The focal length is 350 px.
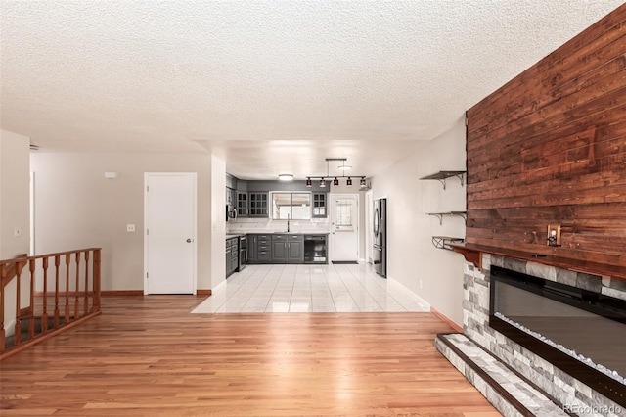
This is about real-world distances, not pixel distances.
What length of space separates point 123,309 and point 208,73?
13.1 feet

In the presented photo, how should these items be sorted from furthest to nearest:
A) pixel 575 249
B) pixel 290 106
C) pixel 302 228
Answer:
pixel 302 228 > pixel 290 106 > pixel 575 249

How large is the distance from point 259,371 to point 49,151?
205 inches

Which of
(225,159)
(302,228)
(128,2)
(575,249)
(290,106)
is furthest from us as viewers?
(302,228)

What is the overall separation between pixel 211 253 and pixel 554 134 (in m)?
5.11

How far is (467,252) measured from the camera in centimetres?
317

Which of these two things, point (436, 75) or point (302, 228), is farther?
point (302, 228)

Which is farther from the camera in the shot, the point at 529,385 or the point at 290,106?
the point at 290,106

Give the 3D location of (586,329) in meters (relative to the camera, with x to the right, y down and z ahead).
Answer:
(1.58, 0.70, 2.00)

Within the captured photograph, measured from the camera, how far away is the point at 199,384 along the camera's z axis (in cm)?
286

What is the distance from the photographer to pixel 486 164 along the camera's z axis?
3227mm

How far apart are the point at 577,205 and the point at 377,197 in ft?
21.5

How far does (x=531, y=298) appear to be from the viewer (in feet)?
8.08

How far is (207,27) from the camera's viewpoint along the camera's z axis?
1982 mm

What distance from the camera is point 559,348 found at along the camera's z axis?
2174 millimetres

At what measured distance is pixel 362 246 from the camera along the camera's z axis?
10.2 m

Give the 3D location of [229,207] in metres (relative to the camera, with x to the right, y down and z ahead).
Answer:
(-2.15, -0.04, 8.93)

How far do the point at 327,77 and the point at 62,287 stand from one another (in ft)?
19.2

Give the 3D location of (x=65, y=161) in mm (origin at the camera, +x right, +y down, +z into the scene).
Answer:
(-4203, -804, 5875)

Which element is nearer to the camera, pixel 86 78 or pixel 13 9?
pixel 13 9

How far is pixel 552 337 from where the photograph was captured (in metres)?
2.26

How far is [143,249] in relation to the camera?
19.3ft

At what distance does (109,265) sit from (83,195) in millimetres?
1269
